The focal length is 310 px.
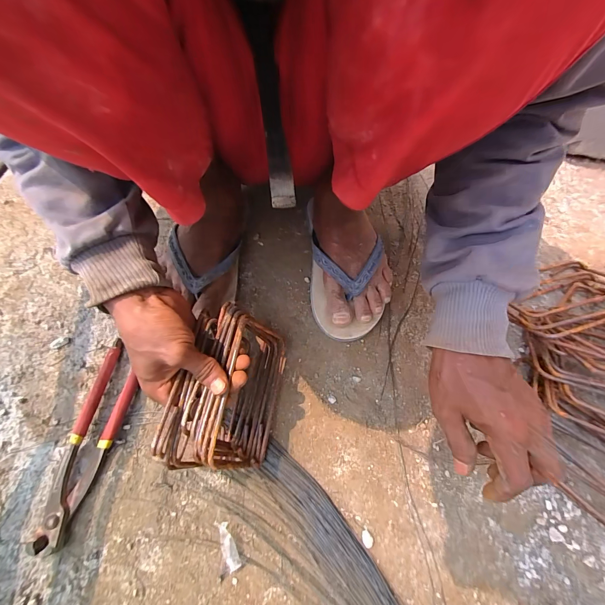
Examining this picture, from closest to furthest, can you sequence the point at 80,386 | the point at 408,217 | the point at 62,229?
the point at 62,229 → the point at 80,386 → the point at 408,217

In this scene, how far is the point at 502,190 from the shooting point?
267 mm

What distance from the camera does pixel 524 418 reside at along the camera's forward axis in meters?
0.23

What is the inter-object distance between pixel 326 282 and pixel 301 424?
182 mm

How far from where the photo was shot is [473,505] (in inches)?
13.37

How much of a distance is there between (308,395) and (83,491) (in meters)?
0.26

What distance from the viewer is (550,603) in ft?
0.99

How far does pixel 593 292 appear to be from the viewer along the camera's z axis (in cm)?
43.2

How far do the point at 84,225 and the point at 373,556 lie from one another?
0.42 meters

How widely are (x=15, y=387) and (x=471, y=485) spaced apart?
0.55m

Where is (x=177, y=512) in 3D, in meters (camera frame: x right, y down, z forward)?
(-0.134, 0.226, 0.331)

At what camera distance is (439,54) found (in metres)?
0.12

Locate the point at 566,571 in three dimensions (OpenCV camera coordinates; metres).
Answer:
(0.268, 0.274, 0.313)

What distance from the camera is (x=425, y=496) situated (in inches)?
13.40

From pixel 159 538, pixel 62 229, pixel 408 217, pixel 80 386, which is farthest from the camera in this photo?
pixel 408 217

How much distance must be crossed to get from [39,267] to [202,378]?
1.146ft

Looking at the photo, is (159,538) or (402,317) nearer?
(159,538)

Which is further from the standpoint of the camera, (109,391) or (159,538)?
(109,391)

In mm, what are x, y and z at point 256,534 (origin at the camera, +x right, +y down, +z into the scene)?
(-48, 244, 324)

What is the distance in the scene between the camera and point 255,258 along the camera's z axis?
467mm

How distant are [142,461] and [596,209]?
0.81 metres

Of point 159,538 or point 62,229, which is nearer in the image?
point 62,229

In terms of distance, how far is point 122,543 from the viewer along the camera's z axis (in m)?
0.32
